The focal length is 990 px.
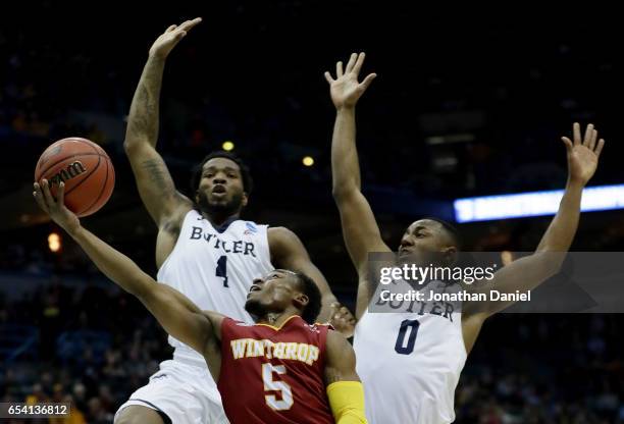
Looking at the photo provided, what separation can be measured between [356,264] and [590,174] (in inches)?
50.2

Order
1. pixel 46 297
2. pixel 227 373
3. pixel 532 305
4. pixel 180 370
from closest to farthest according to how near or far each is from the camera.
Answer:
pixel 227 373
pixel 180 370
pixel 46 297
pixel 532 305

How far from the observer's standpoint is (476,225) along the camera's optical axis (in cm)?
2155

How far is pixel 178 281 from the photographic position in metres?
5.27

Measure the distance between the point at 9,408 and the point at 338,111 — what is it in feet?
12.7

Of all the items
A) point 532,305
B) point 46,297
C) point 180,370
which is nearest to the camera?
point 180,370

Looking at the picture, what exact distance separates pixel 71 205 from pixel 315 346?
4.26 ft

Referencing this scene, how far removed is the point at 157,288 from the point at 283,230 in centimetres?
144

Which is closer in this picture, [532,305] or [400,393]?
[400,393]

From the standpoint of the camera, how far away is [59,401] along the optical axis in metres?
11.2

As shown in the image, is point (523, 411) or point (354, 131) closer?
point (354, 131)

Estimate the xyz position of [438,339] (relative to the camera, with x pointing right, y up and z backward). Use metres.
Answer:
(0.61, -0.61, -4.73)

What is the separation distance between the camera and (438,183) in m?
20.7

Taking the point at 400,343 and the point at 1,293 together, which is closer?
the point at 400,343

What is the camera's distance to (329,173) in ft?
64.6

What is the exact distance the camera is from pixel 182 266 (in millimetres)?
5305

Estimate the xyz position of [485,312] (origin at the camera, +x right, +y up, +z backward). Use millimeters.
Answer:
(872, -504, -4965)

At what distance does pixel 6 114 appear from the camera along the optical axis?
15.6 m

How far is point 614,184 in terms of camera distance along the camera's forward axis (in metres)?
19.0

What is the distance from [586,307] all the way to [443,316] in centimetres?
1472

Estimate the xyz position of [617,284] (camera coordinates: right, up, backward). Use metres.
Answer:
(3.33, -0.80, -10.80)

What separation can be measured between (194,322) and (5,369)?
9.76 m

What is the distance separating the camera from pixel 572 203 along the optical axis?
194 inches
